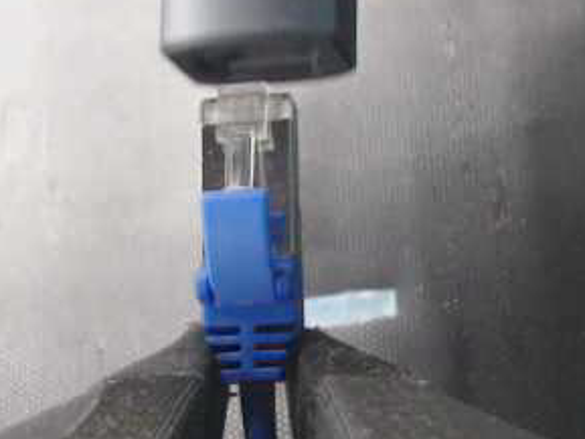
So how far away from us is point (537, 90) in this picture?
23.8 cm

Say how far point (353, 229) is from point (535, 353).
3.8 cm

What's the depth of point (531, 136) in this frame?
23.4 cm

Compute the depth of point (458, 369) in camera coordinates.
21.7 cm

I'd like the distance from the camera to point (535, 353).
21.6 cm

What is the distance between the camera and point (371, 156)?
23.6 cm

